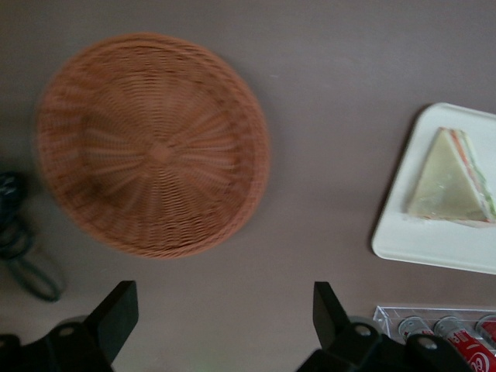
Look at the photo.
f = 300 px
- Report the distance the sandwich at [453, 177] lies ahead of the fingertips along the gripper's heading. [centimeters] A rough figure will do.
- around 30 centimeters
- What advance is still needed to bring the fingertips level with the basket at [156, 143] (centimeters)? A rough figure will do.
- around 27 centimeters
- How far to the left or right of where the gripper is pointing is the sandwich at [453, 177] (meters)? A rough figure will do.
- 0.33 meters right
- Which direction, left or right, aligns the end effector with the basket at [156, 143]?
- left
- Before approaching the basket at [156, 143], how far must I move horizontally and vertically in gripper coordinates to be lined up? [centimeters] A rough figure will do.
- 12 centimeters left and 7 centimeters up
